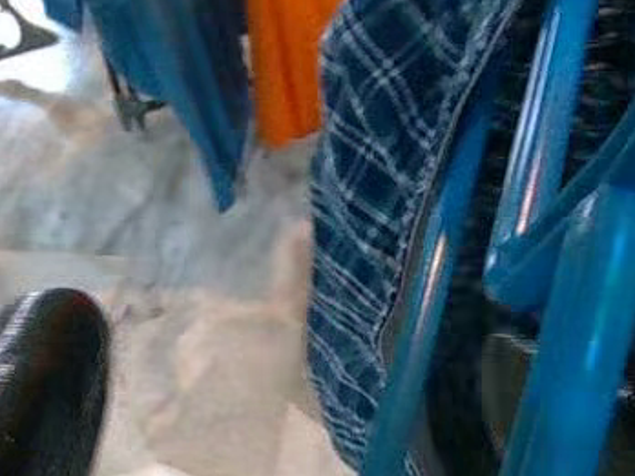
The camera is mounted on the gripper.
distance between pixel <510, 227> and pixel <75, 6> (centimeters): 83
z offset pixel <236, 203> from pixel <510, 227> (centimeters): 117
pixel <75, 6> z distance from camera (centimeters): 85
distance from camera to pixel <426, 247> (centimeters): 16
measured distance pixel <236, 203> to pixel <426, 247> (centimeters): 114
pixel <453, 135> depth from viewpoint (centimeters): 16
